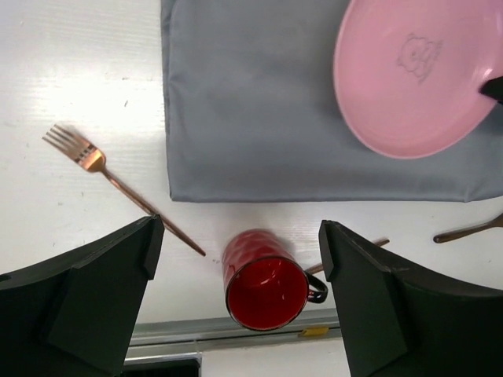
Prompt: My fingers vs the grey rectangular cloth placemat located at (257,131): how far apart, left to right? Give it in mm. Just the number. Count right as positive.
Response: 11

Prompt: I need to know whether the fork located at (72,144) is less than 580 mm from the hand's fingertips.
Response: Yes

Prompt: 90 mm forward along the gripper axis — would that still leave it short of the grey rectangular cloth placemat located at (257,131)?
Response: Yes

